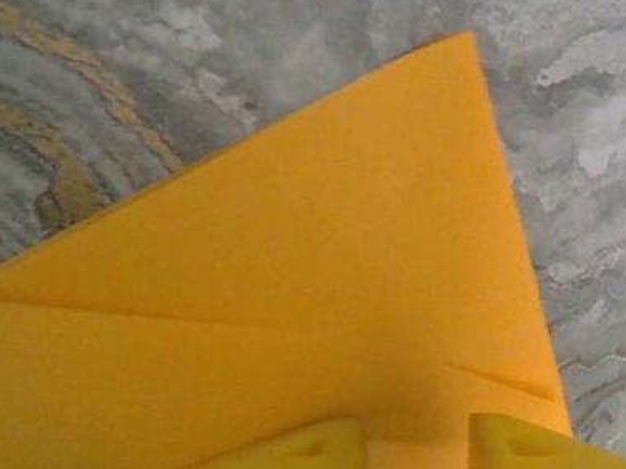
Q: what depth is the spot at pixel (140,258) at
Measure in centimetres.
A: 6.7 centimeters
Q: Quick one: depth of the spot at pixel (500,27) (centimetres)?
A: 8.8 centimeters
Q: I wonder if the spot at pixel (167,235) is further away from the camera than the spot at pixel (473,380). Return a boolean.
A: false
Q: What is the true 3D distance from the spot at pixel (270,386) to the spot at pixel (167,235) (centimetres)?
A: 2.4 centimeters
